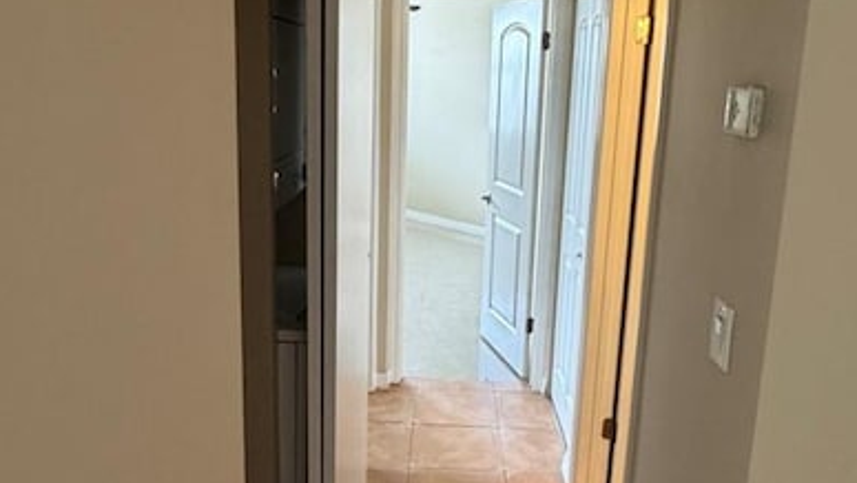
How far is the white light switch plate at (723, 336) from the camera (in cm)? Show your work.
Endpoints: (724, 302), (719, 370)
Real size: about 13.3 cm
Apparent size = sqrt((724 - 719)^2 + (370 - 302)^2) = 68 px
Focal length: about 770 px
Distance = focal length * real size / apparent size = 770 * 13.3 / 68 = 150.6 cm
